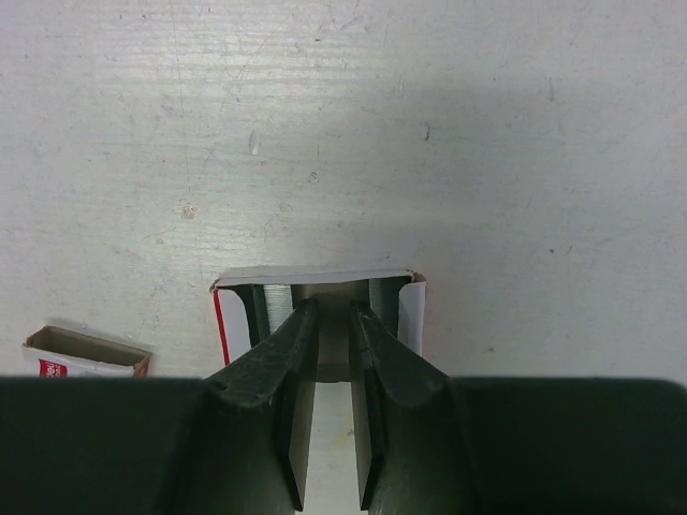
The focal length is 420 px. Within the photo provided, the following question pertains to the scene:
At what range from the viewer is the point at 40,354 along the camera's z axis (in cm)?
14.4

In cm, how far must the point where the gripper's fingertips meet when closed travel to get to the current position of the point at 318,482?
8.0

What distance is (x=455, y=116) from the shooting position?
129 millimetres

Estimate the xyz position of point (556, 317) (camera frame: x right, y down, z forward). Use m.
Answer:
(0.076, 0.022, 0.149)

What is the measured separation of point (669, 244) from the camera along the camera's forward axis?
0.140 m

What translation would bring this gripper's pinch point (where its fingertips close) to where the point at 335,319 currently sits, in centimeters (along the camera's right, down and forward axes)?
(0.1, 0.4, 0.0)

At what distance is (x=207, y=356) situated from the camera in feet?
0.517

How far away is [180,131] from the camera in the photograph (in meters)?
0.132

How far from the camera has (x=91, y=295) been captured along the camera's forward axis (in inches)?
5.93

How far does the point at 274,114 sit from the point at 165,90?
34mm

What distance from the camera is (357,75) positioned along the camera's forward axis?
0.126 meters

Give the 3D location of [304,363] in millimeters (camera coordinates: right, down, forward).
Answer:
(-9, 25, 97)

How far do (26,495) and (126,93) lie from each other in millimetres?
129

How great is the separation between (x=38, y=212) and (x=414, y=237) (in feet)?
0.418

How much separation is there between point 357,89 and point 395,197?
0.116ft

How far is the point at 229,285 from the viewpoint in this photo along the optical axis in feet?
0.472

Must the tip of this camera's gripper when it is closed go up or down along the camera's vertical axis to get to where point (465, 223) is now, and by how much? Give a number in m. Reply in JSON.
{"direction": "up", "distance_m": 0.029}

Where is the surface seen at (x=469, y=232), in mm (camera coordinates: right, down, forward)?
(43, -8, 140)

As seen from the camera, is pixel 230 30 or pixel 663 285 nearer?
pixel 230 30

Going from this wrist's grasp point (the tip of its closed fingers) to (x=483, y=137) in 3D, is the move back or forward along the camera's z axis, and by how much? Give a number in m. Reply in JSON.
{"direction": "back", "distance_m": 0.018}

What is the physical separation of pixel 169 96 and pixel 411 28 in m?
0.076

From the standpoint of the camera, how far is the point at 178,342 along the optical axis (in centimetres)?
15.6

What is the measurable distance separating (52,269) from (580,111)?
183 millimetres

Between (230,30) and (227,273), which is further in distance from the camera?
(227,273)
